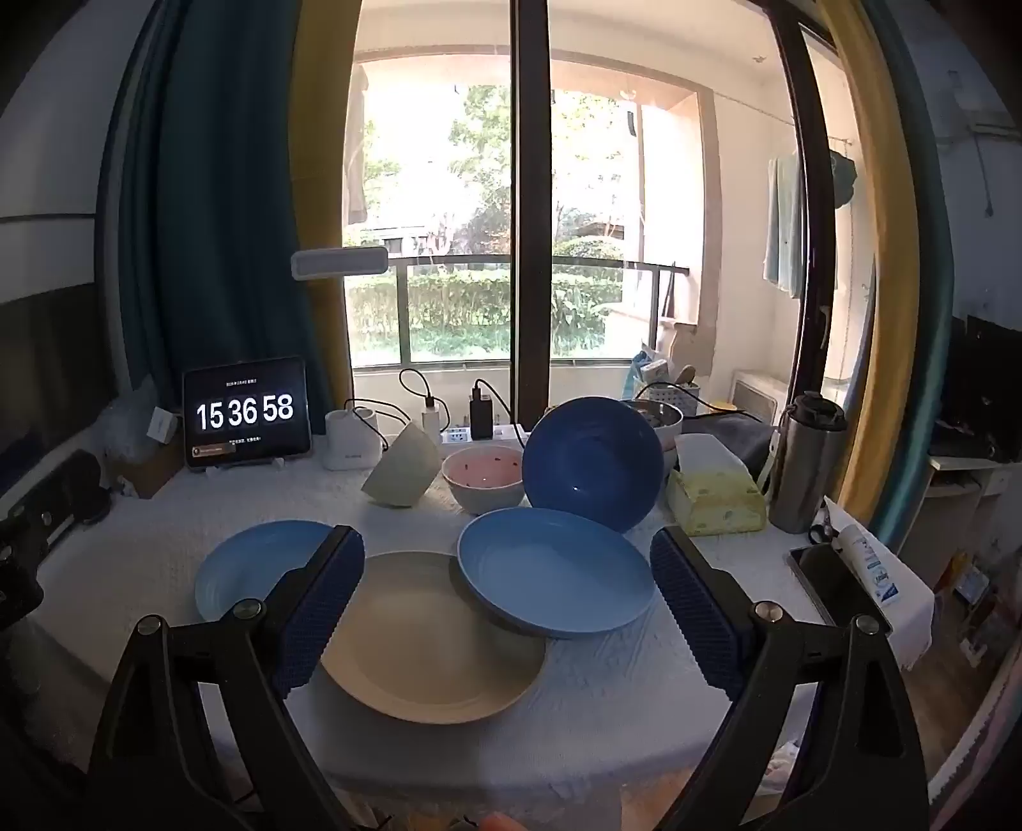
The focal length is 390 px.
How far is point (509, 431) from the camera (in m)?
0.695
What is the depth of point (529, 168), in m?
0.648
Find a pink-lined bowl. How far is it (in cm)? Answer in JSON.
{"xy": [484, 477], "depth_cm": 54.7}
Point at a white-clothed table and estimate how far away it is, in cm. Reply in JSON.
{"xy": [607, 672], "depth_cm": 26.6}
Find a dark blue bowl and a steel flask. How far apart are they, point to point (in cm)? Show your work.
Dark blue bowl: pixel (594, 464), depth ≈ 51.6 cm
Steel flask: pixel (808, 464), depth ≈ 36.6 cm
Offset in the image plane ≈ 24.4 cm
Depth offset = 51.6 − 36.6 = 15.0 cm
Straight-line distance = √(offset in the image plane² + depth offset²) = √(24.4² + 15.0²) = 28.6 cm
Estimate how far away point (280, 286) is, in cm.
55.9
